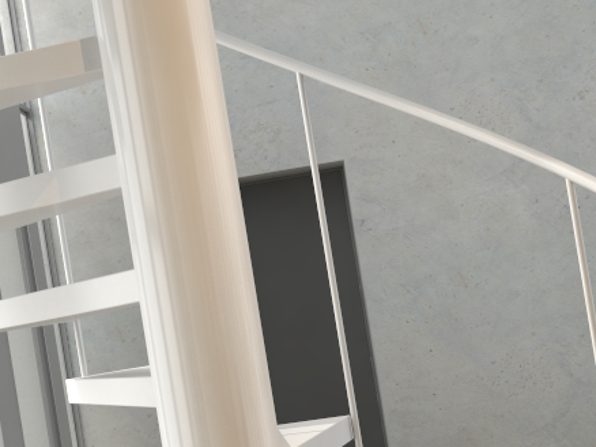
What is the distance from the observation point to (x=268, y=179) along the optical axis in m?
7.52

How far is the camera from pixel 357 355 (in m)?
7.44

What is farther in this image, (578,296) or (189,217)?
(578,296)

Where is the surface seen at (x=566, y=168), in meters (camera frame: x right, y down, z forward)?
(0.58, -0.12, 2.66)

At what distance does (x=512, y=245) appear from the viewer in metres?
7.12

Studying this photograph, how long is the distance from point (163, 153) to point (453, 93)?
5365 millimetres

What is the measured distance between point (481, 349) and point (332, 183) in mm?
1371

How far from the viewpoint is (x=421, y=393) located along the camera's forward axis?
707cm

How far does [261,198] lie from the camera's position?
24.7 ft

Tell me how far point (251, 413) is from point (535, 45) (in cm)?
559

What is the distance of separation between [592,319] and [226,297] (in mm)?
1004

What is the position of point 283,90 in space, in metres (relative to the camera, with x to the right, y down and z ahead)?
(-0.09, -0.78, 7.20)

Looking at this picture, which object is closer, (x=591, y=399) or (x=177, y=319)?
(x=177, y=319)

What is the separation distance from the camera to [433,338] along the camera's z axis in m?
7.09

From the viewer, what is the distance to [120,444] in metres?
7.08

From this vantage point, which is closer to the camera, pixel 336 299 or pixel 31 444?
pixel 336 299

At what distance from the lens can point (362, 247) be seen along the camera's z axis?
7.13 meters

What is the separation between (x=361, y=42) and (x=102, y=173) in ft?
17.2

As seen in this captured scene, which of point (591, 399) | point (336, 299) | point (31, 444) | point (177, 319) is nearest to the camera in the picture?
point (177, 319)

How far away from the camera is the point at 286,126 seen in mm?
7188

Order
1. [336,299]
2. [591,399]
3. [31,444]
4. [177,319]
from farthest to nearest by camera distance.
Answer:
1. [591,399]
2. [31,444]
3. [336,299]
4. [177,319]

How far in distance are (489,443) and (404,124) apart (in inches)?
75.9

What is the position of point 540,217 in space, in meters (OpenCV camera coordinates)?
(1.41, -0.03, 7.13)
